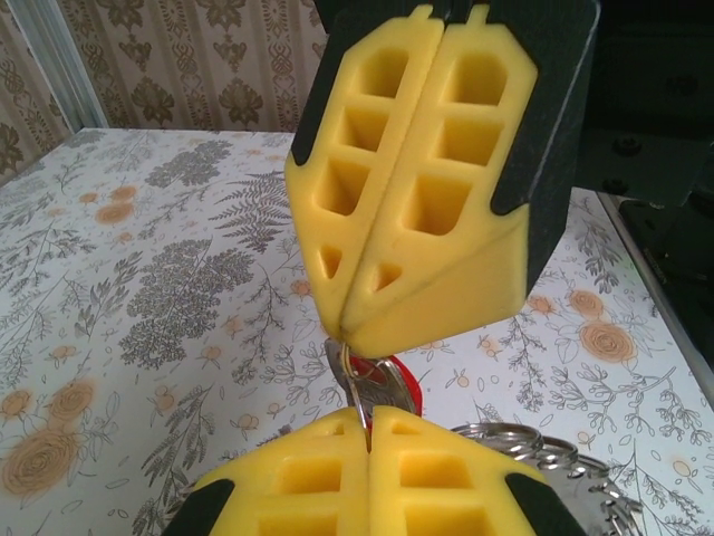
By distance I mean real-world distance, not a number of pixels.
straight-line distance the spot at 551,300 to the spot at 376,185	0.33 meters
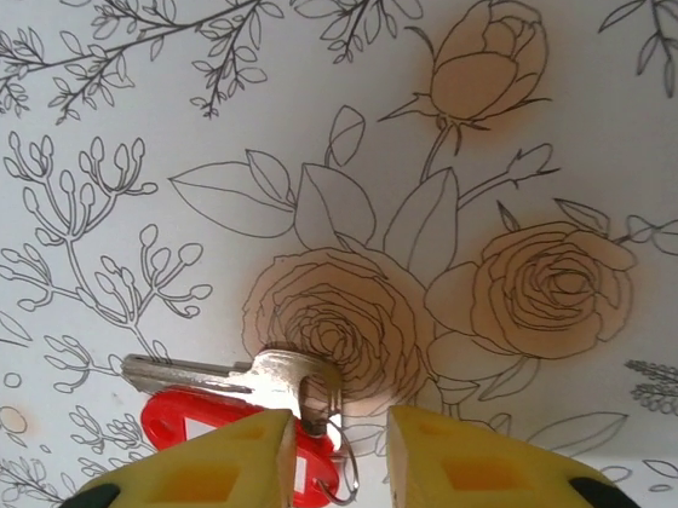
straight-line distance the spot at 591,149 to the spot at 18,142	0.11 meters
